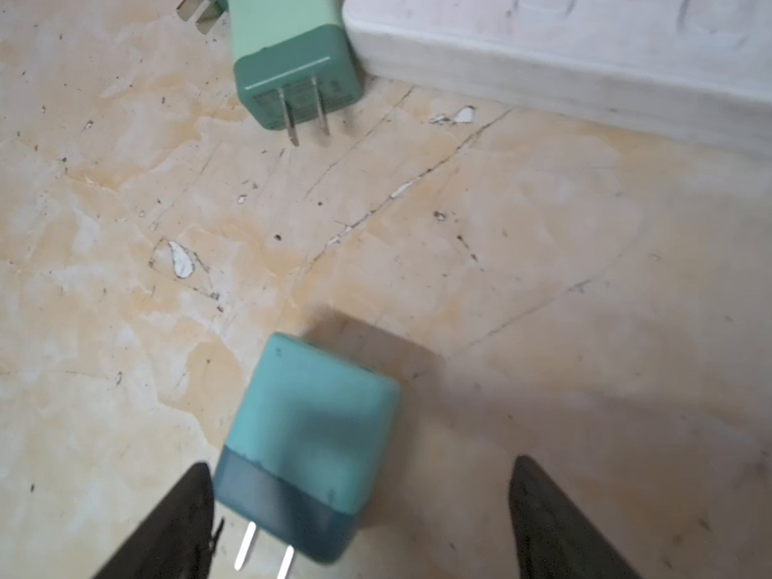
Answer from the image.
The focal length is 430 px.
When the white power strip at column 599, row 36 is dragged toward the photo's centre, which side of it leads, left or right? left
Using top-left origin pixel coordinates, which of the loose teal plug at column 312, row 441 or the white power strip at column 599, row 36 has the maximum vertical coordinate? the loose teal plug
If you cut the photo in half but wanted to keep the white power strip at column 599, row 36, which half would you keep, left or right? right
